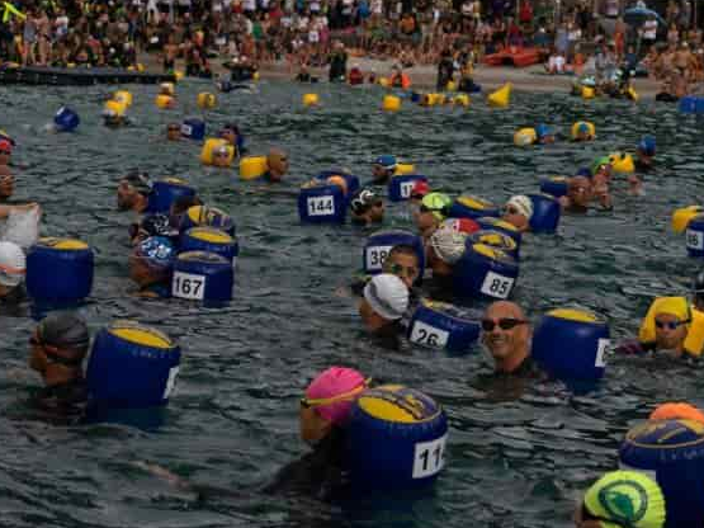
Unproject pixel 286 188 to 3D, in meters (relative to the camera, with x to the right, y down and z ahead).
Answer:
(-1.01, -1.16, 26.26)

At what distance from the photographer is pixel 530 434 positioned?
1292cm

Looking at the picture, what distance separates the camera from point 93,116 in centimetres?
3789

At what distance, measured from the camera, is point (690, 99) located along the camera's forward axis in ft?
143

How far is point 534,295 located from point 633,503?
9940mm

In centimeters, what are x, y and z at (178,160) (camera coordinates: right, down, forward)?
(-303, -180, 2986)

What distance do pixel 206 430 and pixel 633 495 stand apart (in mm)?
4632

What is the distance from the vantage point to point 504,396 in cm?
1382

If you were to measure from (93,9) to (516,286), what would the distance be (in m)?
40.4

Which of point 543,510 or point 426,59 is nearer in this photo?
point 543,510

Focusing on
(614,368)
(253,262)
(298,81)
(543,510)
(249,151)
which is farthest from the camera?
(298,81)

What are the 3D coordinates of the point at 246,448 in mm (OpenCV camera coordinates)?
(-756, 1325, 12346)

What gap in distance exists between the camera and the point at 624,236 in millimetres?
22981

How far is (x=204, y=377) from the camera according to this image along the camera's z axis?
14.3 m

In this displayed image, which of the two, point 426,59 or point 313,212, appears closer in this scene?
point 313,212

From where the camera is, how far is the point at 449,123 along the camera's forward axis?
3902cm

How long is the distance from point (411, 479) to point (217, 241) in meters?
7.26

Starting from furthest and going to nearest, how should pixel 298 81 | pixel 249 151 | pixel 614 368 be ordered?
pixel 298 81, pixel 249 151, pixel 614 368

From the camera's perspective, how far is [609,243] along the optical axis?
73.6 feet

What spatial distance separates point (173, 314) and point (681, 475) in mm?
7620

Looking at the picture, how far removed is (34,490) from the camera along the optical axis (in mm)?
10963

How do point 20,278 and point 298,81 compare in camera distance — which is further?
point 298,81

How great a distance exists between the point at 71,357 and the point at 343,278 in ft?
23.1
